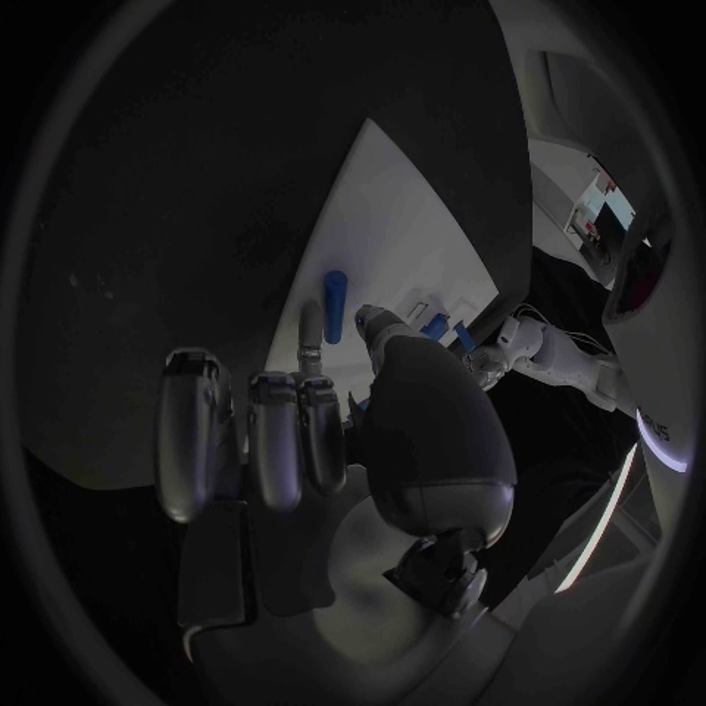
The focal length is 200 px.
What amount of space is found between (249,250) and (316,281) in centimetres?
4.6

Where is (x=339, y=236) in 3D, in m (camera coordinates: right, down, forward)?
(-0.005, -0.053, 0.106)

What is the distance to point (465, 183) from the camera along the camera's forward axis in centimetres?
11.2

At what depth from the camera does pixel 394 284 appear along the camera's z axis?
0.16m

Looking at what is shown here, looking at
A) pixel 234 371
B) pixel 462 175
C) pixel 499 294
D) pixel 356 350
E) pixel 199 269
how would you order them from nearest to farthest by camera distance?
pixel 199 269
pixel 462 175
pixel 234 371
pixel 356 350
pixel 499 294

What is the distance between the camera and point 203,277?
3.48 inches

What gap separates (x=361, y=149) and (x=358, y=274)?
0.224 feet

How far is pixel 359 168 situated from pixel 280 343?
0.372ft

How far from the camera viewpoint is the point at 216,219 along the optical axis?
7.3 centimetres

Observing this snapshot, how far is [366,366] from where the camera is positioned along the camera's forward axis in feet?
0.84

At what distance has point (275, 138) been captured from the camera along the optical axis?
6.1cm

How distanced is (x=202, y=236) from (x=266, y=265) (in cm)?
3.8

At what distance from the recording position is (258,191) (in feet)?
0.24

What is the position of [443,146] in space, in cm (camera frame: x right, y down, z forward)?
(5.8, -10.1, 8.7)

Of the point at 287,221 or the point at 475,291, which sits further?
the point at 475,291

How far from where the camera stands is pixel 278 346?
153 millimetres

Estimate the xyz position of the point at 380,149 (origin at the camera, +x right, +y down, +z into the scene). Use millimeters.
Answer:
(16, -81, 78)

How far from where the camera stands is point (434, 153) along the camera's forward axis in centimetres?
9.0

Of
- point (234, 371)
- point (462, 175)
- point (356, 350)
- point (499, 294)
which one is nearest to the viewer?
point (462, 175)

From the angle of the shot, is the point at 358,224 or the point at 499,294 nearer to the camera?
the point at 358,224

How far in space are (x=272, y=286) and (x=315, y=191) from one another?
5.2cm

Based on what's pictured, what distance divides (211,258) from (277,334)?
2.70 inches

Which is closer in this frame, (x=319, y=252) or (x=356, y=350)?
(x=319, y=252)
